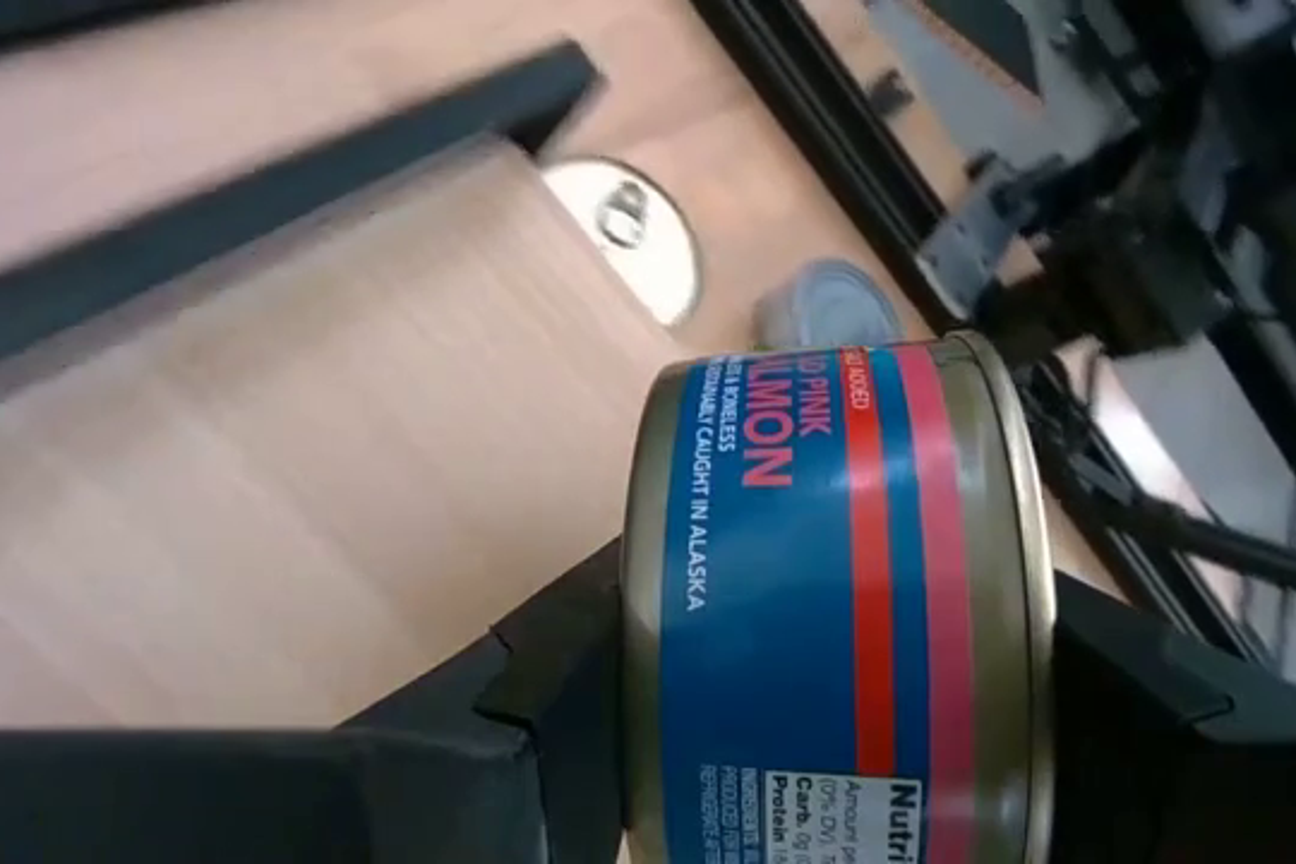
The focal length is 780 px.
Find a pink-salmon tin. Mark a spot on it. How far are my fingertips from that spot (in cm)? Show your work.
Where the fingertips would meet: pixel (793, 575), depth ≈ 11.0 cm
Pink-salmon tin: pixel (848, 603), depth ≈ 7.6 cm
Ahead = object depth - fingertip depth = 7.6 - 11.0 = -3.4 cm
Right of the fingertips ≈ 0.2 cm
Down from the fingertips ≈ -0.3 cm
Total distance = √(ahead² + right² + down²) = √((-3.4)² + 0.2² + (-0.3)²) = 3.4 cm
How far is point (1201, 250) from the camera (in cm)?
43.1
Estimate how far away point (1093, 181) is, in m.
0.543
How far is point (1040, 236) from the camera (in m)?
0.563
